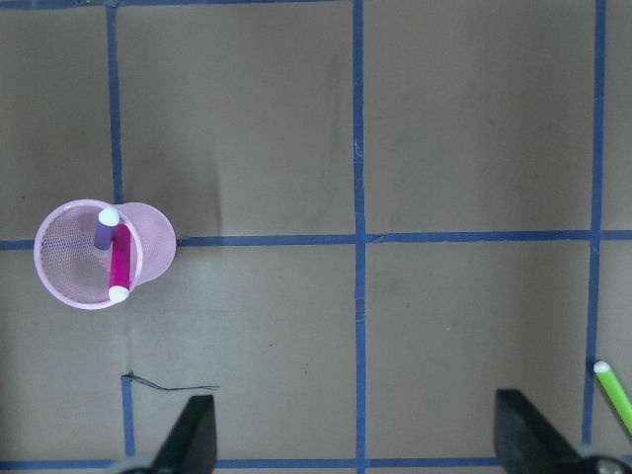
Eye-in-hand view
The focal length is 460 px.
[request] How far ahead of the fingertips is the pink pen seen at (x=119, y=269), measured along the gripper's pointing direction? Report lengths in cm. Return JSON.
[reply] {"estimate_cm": 21.6}
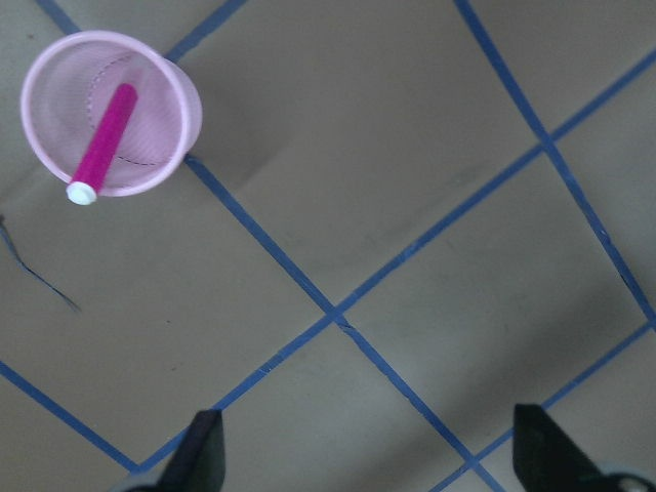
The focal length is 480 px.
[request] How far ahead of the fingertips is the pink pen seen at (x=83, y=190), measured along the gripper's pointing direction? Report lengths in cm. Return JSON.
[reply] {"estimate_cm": 11.0}
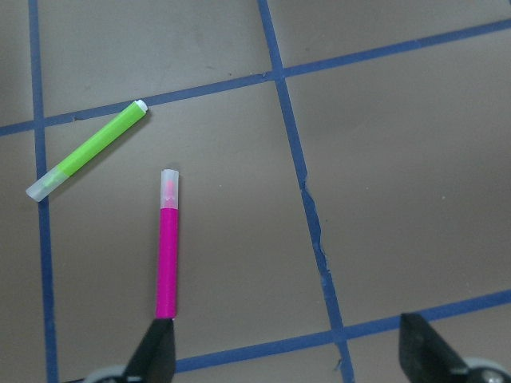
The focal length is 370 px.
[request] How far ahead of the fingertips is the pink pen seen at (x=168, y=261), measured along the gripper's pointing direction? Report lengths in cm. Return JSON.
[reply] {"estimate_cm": 15.5}
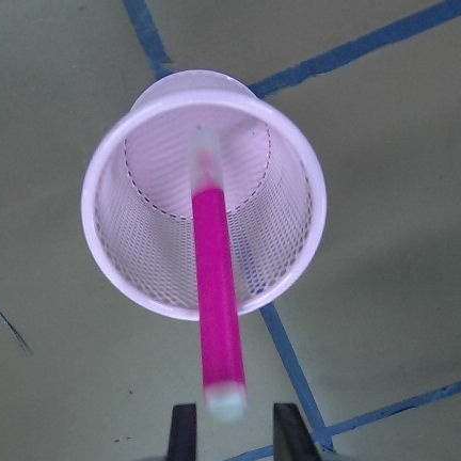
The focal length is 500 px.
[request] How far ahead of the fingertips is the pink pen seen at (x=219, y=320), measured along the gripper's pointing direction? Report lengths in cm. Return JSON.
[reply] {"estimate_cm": 2.0}
